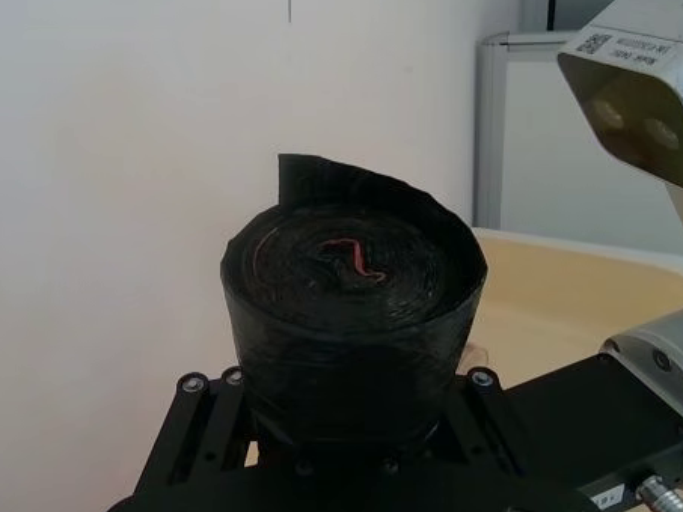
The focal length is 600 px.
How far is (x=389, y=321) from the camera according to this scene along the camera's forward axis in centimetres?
10.8

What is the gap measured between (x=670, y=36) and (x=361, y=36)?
37.0 cm

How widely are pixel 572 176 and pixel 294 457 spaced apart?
871 millimetres

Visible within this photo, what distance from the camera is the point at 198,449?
0.459ft

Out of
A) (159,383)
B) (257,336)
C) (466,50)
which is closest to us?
(257,336)

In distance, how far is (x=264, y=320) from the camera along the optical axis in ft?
0.352

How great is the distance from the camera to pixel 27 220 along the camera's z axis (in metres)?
0.235

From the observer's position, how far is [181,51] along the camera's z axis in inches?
11.49

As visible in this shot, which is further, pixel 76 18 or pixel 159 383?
pixel 159 383

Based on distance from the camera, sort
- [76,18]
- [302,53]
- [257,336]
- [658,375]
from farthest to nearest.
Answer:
[302,53] → [76,18] → [658,375] → [257,336]

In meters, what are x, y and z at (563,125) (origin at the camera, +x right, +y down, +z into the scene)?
(0.325, -0.192, 0.884)

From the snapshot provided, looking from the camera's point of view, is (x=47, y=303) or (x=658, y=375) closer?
(x=658, y=375)

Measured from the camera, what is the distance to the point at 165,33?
27.8cm

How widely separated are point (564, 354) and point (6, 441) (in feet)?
1.492

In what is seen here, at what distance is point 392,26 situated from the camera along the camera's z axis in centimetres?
54.1

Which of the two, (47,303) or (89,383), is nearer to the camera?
(47,303)

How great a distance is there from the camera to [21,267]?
23.8 cm

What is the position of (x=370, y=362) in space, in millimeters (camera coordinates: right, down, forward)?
(5, 19, 109)

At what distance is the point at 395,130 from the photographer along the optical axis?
23.68 inches

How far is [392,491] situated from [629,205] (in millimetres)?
883

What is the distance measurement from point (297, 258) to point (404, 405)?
1.45 inches

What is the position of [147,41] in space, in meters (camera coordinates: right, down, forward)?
(-0.090, -0.100, 0.270)

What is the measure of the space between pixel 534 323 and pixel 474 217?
423 millimetres
